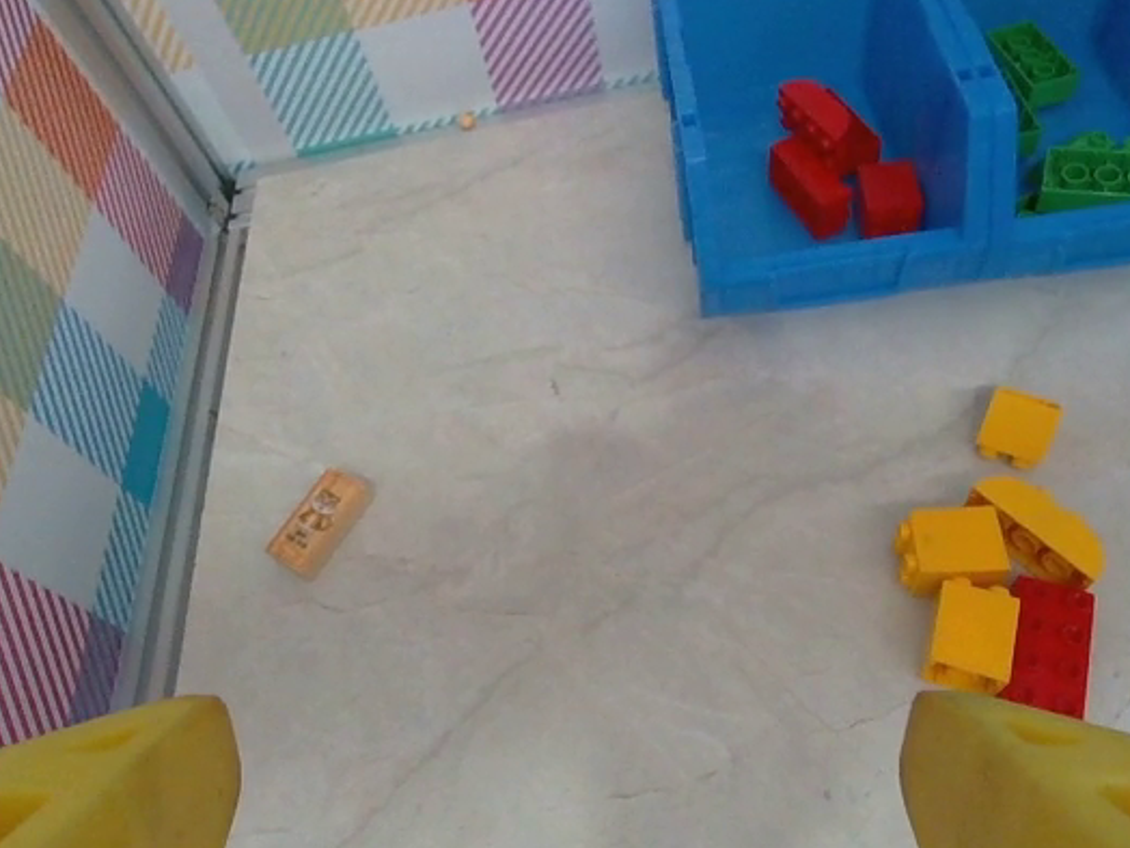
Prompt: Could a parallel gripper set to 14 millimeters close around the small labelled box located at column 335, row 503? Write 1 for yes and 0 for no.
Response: 0

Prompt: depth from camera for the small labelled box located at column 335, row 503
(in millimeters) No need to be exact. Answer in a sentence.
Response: In camera coordinates, the small labelled box located at column 335, row 503 has a depth of 479 millimeters.

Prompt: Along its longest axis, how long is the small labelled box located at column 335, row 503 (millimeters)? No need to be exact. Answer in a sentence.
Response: Lengthwise, the small labelled box located at column 335, row 503 comes in at around 63 millimeters.

